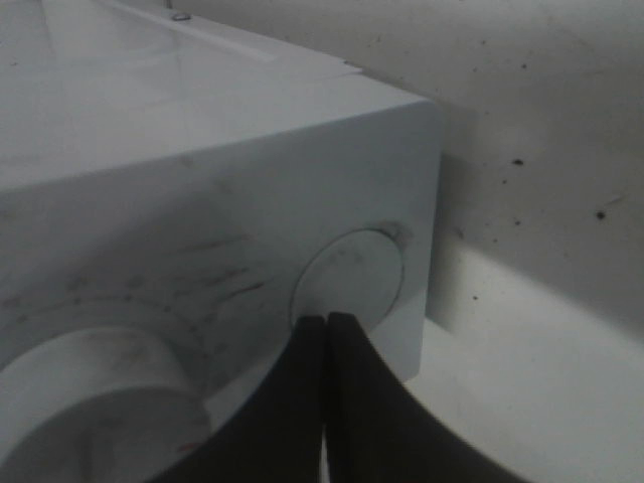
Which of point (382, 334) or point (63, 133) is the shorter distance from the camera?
point (63, 133)
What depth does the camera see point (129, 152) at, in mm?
approximately 94 mm
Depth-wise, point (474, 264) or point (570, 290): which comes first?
point (570, 290)
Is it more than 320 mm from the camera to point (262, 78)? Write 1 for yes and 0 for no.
0
